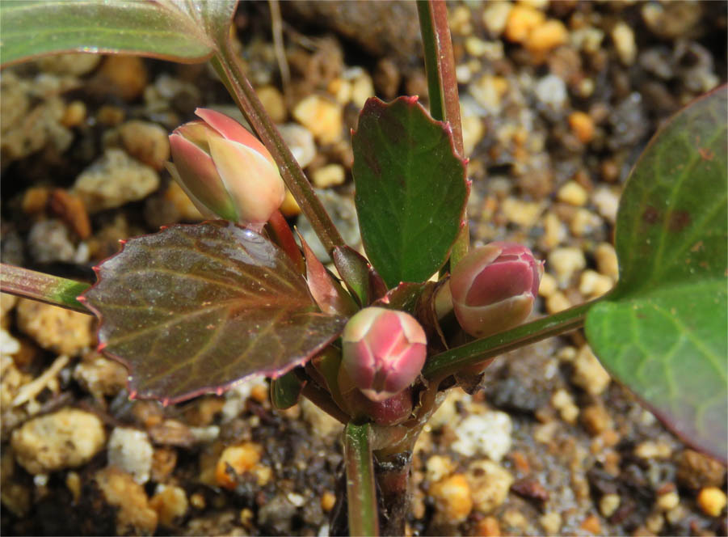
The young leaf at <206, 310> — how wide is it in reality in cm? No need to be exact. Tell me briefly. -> The width of the young leaf at <206, 310> is 1 centimetre.
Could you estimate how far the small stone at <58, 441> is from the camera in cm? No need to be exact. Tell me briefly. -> The z-distance from the camera to the small stone at <58, 441> is 11 centimetres.
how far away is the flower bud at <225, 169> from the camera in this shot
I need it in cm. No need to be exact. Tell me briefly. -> The distance from the camera to the flower bud at <225, 169> is 8 centimetres.
